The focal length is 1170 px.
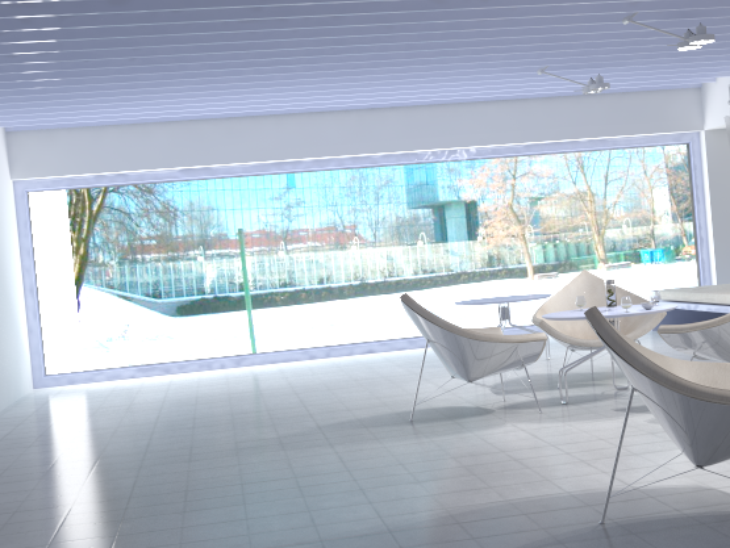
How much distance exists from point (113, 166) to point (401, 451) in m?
6.36

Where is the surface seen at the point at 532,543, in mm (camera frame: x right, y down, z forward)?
(556, 897, 3846)

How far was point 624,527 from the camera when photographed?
393 centimetres

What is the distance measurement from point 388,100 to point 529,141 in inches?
62.8

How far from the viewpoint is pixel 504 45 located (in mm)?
8602

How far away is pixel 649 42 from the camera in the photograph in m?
9.11

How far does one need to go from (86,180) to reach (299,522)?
760 cm

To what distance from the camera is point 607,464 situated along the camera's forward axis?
198 inches

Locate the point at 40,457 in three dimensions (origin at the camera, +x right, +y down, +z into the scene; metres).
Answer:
(-1.87, 1.06, 6.87)

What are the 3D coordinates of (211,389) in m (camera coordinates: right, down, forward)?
(-1.27, 0.96, 9.78)

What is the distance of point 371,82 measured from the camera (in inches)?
390

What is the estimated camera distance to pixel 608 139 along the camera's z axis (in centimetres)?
1215

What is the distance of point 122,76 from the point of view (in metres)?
8.93

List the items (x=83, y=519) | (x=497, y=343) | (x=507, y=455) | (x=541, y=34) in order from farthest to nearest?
1. (x=541, y=34)
2. (x=497, y=343)
3. (x=507, y=455)
4. (x=83, y=519)

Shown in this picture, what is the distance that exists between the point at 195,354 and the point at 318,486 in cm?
823

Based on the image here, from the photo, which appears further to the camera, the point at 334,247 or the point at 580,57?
the point at 334,247

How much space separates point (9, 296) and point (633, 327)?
5637mm

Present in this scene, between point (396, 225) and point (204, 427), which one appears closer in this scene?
point (204, 427)

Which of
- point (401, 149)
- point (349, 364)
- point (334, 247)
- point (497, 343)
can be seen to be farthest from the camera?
point (334, 247)

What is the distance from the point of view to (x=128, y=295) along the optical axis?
1313 cm

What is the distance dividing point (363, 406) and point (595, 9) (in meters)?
3.03

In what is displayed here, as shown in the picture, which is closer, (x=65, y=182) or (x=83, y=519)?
(x=83, y=519)

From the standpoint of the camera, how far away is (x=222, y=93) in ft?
33.0
